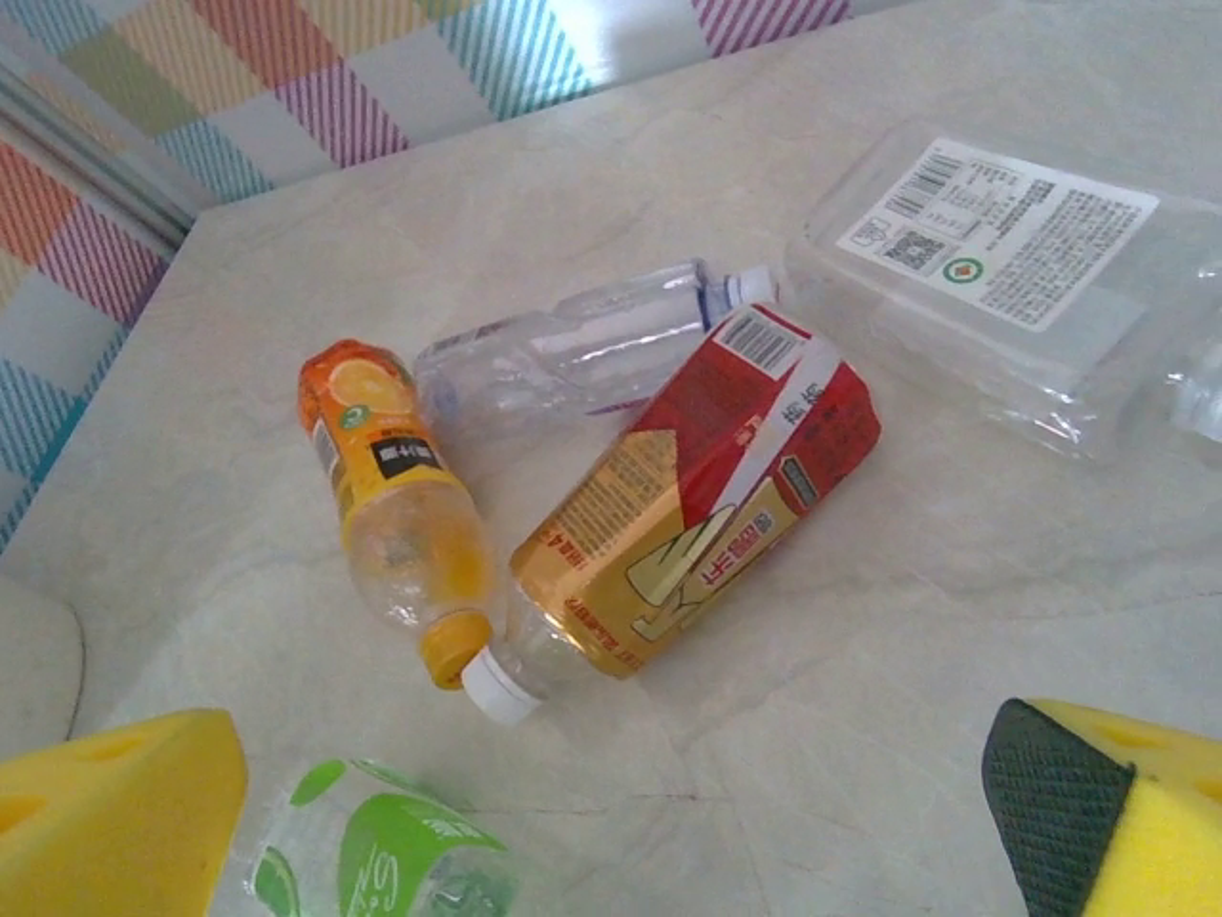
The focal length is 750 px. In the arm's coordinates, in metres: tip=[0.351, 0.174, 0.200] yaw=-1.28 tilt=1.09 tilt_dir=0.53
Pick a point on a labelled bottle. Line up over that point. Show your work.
Labelled bottle: at (422, 558)
Where the gripper would land: (872, 865)
Offset right in the image: about -0.154 m
Offset up in the image: about 0.119 m
Image right, in the arm's axes = (cos(yaw), sin(yaw)) = (cos(-1.28), sin(-1.28)) = (0.287, -0.958)
Image up, in the arm's axes = (-sin(yaw), cos(yaw)) = (0.958, 0.287)
Move = offset right * image right + offset up * image up = -0.154 * (0.287, -0.958) + 0.119 * (0.958, 0.287) = (0.070, 0.182) m
Target = tip + move = (0.351, 0.174) + (0.070, 0.182) = (0.421, 0.356) m
Length of the move = sqrt(0.070^2 + 0.182^2) = 0.195 m
Lined up to begin with (within 0.02 m)? 0.195 >= 0.02, so no
